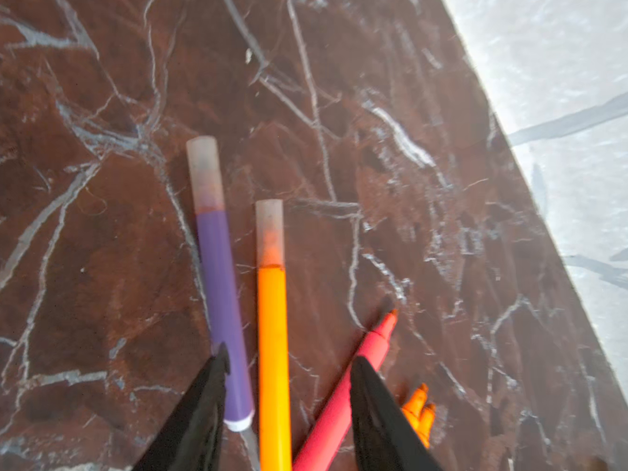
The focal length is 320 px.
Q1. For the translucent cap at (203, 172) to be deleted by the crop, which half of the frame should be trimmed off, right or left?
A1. left

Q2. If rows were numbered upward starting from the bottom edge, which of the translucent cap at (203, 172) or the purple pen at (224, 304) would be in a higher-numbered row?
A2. the translucent cap

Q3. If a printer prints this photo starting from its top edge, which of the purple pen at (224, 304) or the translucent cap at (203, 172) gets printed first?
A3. the translucent cap

